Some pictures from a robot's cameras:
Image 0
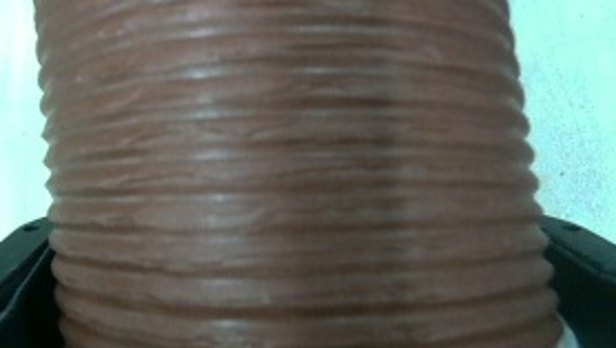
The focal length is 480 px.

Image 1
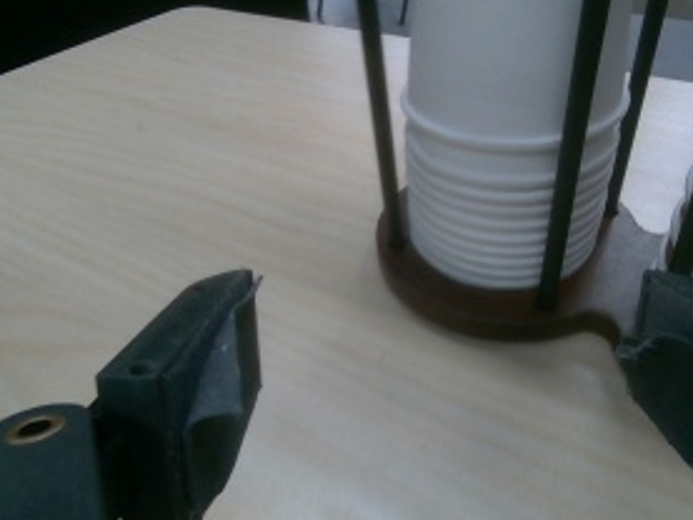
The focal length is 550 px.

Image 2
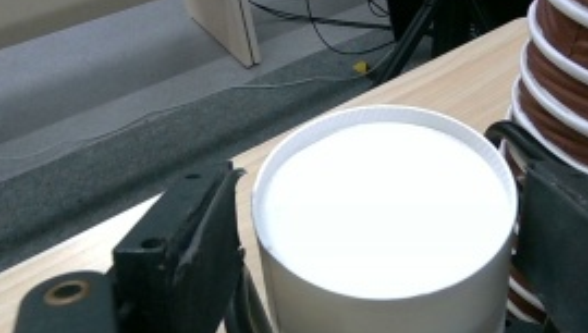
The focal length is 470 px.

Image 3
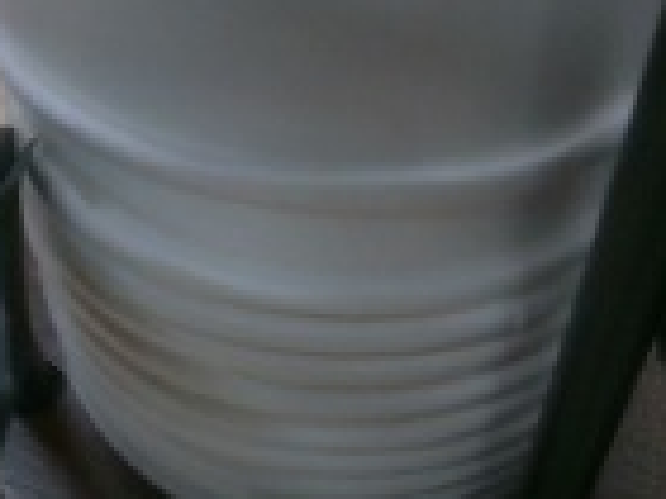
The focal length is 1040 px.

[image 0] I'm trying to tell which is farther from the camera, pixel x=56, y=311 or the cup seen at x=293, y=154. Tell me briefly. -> pixel x=56, y=311
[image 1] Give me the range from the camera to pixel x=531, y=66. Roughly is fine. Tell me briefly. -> It's roughly 147 millimeters from the lens.
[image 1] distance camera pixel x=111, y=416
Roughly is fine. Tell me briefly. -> It's roughly 65 millimeters from the lens.
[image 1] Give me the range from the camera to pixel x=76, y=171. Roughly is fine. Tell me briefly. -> 325 millimeters.
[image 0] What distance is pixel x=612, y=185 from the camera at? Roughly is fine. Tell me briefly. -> 153 millimeters from the camera.
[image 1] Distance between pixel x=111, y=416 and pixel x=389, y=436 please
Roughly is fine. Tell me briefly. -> roughly 118 millimeters
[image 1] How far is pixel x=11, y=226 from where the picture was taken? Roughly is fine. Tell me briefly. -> 289 millimeters, roughly.
